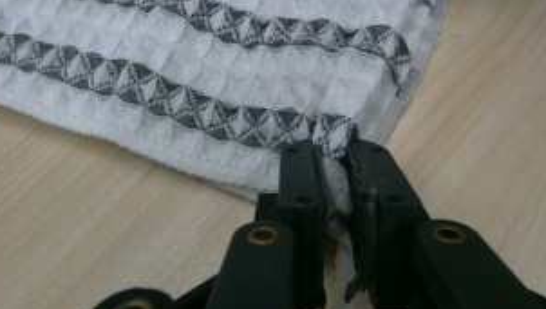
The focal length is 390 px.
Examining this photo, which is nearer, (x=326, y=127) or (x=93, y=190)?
(x=326, y=127)

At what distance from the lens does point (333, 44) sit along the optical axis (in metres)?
0.13

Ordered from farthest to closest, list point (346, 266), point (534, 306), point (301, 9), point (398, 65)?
1. point (301, 9)
2. point (398, 65)
3. point (346, 266)
4. point (534, 306)

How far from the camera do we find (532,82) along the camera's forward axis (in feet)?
0.38

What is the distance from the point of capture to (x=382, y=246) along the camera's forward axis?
2.82 inches

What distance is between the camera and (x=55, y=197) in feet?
0.41

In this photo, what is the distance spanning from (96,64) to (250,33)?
0.05 metres

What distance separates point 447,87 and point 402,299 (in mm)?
72

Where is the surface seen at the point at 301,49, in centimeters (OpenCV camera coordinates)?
(0.9, -3.4, 12.7)

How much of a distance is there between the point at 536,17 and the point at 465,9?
2.3 cm

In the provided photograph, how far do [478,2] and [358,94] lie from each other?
6.5cm

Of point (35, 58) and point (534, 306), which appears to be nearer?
point (534, 306)

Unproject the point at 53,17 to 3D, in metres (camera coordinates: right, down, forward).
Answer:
(-0.082, -0.051, 0.150)

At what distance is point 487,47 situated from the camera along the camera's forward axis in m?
0.12

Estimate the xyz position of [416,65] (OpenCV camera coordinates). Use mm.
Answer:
(46, -28, 121)

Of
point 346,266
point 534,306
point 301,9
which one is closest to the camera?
point 534,306

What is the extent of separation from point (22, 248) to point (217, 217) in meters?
0.06

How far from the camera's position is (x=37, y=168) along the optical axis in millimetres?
130

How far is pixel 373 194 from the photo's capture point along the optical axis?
7.6 cm

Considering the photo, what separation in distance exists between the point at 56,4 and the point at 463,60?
149 millimetres

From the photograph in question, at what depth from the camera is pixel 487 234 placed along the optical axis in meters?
0.10

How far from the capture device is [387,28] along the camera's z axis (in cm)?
12.5

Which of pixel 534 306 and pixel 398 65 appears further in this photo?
pixel 398 65
